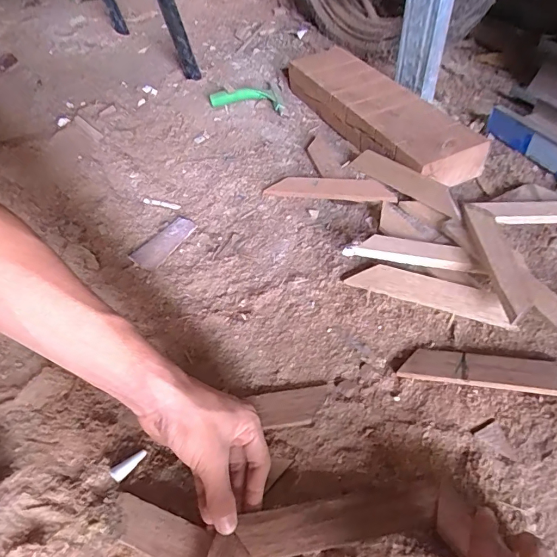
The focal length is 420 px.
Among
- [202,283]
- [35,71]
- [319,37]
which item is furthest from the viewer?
[319,37]

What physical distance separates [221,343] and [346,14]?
1089 mm

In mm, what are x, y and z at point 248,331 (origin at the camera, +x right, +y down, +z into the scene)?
(-37, 65, 523)

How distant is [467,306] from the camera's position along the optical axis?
503mm

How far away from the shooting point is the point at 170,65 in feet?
3.549

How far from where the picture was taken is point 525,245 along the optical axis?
58.5 centimetres

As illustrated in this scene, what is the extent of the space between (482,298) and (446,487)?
0.724ft

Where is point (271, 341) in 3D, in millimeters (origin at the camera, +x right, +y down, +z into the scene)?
(-8, 76, 511)

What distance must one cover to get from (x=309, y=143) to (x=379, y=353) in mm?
468

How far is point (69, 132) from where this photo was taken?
2.696 feet

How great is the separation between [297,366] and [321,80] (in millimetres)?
640

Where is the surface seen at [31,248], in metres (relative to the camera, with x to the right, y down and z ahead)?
(-0.189, -0.023, 0.326)

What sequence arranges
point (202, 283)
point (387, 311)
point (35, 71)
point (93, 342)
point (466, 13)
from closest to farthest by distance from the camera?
1. point (93, 342)
2. point (387, 311)
3. point (202, 283)
4. point (466, 13)
5. point (35, 71)

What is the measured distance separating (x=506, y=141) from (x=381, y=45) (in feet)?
1.657

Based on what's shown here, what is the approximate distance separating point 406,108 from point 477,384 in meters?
0.493

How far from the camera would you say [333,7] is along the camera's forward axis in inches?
48.50

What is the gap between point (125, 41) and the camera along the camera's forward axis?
3.975 feet

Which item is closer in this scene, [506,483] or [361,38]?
[506,483]

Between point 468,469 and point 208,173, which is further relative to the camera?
point 208,173

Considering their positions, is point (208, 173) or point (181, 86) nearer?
point (208, 173)

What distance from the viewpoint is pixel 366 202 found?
0.639 metres

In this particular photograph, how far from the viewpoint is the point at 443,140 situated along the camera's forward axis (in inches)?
25.16

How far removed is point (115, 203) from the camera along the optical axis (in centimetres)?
70.3
